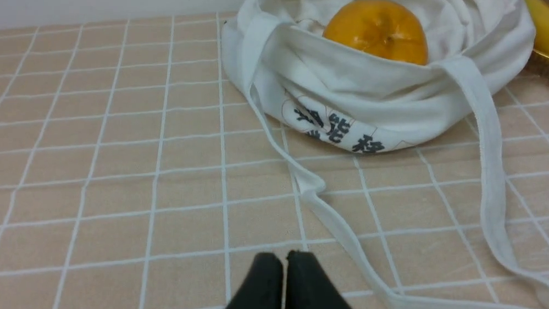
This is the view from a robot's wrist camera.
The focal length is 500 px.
<question>How far from the camera would you say the orange fruit at [376, 31] is? Answer in millimeters.</question>
<answer>351 mm</answer>
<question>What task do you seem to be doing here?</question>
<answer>packing or unpacking a bag</answer>
<question>is the surface at [533, 14] behind the bag at [360, 100] depth-wise
Return a boolean.</question>
<answer>true</answer>
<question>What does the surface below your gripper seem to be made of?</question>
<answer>It seems to be made of beige tiles with pale grout lines.</answer>
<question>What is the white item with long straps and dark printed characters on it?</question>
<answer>It is a cloth tote bag.</answer>
<question>how about the surface at [377, 99], is it farther than 800 mm from the camera
Return a boolean.</question>
<answer>false</answer>
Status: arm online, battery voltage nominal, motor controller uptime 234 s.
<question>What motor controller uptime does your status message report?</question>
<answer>The reported motor controller uptime is 234 s.</answer>
